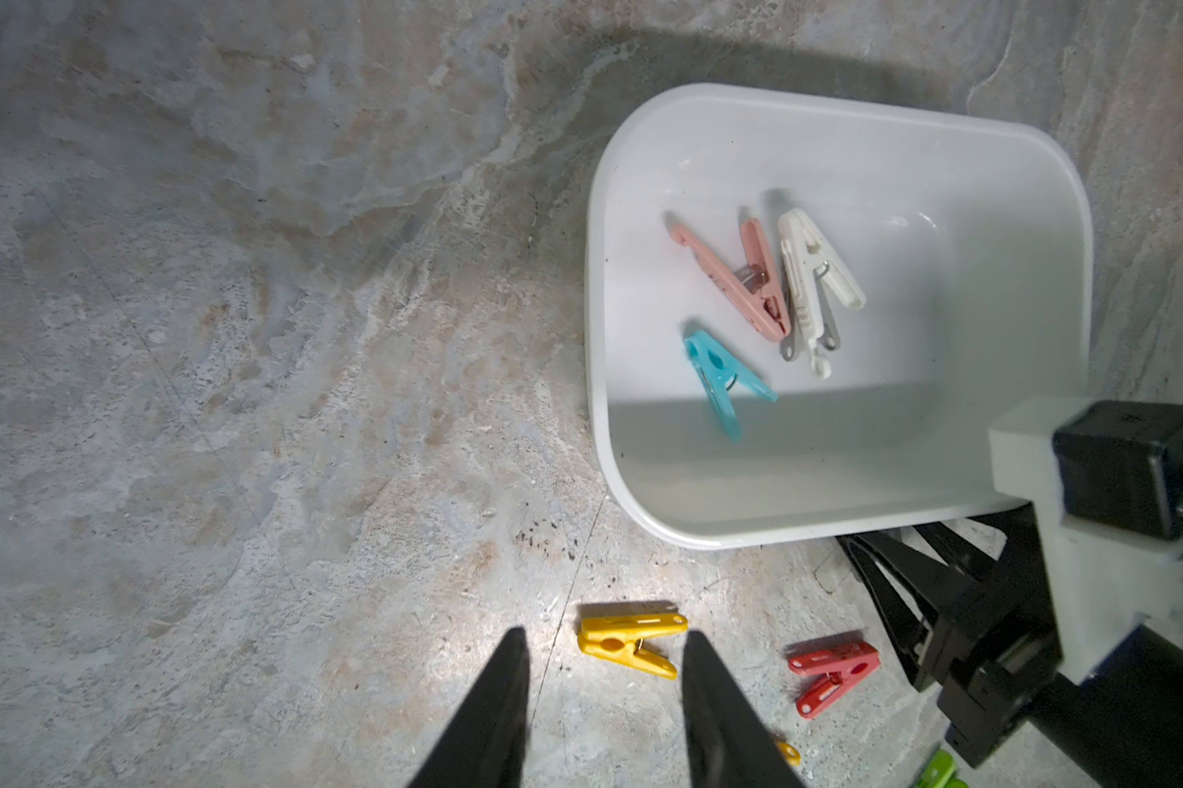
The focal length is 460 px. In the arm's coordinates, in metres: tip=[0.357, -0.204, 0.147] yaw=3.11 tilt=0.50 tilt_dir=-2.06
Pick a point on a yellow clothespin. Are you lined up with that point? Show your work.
Yellow clothespin: pixel (629, 645)
Spot straight below the gripper: (540, 484)
Gap right in the image ~ 0.045 m
Gap up in the image ~ -0.079 m
Image right, in the arm's axes = (cos(yaw), sin(yaw)) = (cos(3.11), sin(3.11)) = (-1.000, 0.032)
Image up, in the arm's axes = (-sin(yaw), cos(yaw)) = (-0.032, -1.000)
Move = gap right * image right + gap up * image up = 0.045 * (-1.000, 0.032) + (-0.079) * (-0.032, -1.000) = (-0.042, 0.080) m
New position = tip + move = (0.357, -0.204) + (-0.042, 0.080) = (0.315, -0.124) m
Length of the move = sqrt((-0.042)**2 + 0.080**2) = 0.090 m
Lined up (within 0.02 m)? 0.090 >= 0.02, so no
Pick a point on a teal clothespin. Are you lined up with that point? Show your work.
Teal clothespin: pixel (722, 383)
Spot straight below the gripper: (540, 484)
Gap right in the image ~ 0.093 m
Gap up in the image ~ 0.047 m
Image right, in the arm's axes = (cos(yaw), sin(yaw)) = (cos(3.11), sin(3.11)) = (-1.000, 0.032)
Image up, in the arm's axes = (-sin(yaw), cos(yaw)) = (-0.032, -1.000)
Move = gap right * image right + gap up * image up = 0.093 * (-1.000, 0.032) + 0.047 * (-0.032, -1.000) = (-0.095, -0.044) m
New position = tip + move = (0.357, -0.204) + (-0.095, -0.044) = (0.262, -0.248) m
Length of the move = sqrt((-0.095)**2 + (-0.044)**2) = 0.105 m
Lined up (within 0.02 m)? 0.105 >= 0.02, so no
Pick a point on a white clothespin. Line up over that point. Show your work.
White clothespin: pixel (806, 283)
Spot straight below the gripper: (540, 484)
Gap right in the image ~ 0.133 m
Gap up in the image ~ 0.095 m
Image right, in the arm's axes = (cos(yaw), sin(yaw)) = (cos(3.11), sin(3.11)) = (-1.000, 0.032)
Image up, in the arm's axes = (-sin(yaw), cos(yaw)) = (-0.032, -1.000)
Move = gap right * image right + gap up * image up = 0.133 * (-1.000, 0.032) + 0.095 * (-0.032, -1.000) = (-0.136, -0.091) m
New position = tip + move = (0.357, -0.204) + (-0.136, -0.091) = (0.221, -0.295) m
Length of the move = sqrt((-0.136)**2 + (-0.091)**2) = 0.164 m
Lined up already (within 0.02 m)? 0.164 >= 0.02, so no
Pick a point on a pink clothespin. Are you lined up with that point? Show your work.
Pink clothespin: pixel (732, 280)
Spot straight below the gripper: (540, 484)
Gap right in the image ~ 0.096 m
Gap up in the image ~ 0.096 m
Image right, in the arm's axes = (cos(yaw), sin(yaw)) = (cos(3.11), sin(3.11)) = (-1.000, 0.032)
Image up, in the arm's axes = (-sin(yaw), cos(yaw)) = (-0.032, -1.000)
Move = gap right * image right + gap up * image up = 0.096 * (-1.000, 0.032) + 0.096 * (-0.032, -1.000) = (-0.099, -0.093) m
New position = tip + move = (0.357, -0.204) + (-0.099, -0.093) = (0.258, -0.297) m
Length of the move = sqrt((-0.099)**2 + (-0.093)**2) = 0.136 m
Lined up (within 0.02 m)? 0.136 >= 0.02, so no
